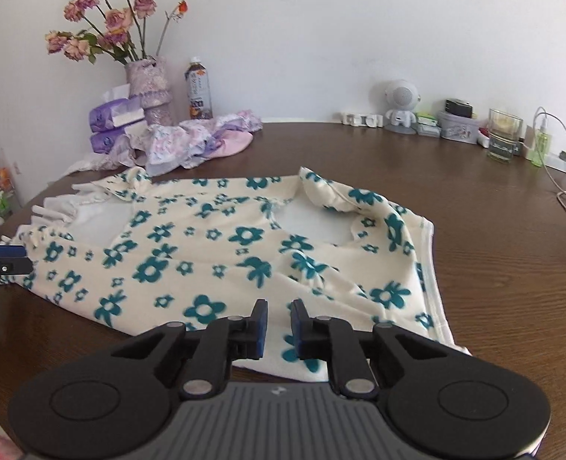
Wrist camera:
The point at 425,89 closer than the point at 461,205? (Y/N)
N.
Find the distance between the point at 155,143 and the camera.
44.2 centimetres.
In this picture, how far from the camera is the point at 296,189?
32.5 centimetres.
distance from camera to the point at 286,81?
66.5 centimetres.
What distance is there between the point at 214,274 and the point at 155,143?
34.9 centimetres.
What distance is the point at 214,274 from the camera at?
20.5 centimetres.
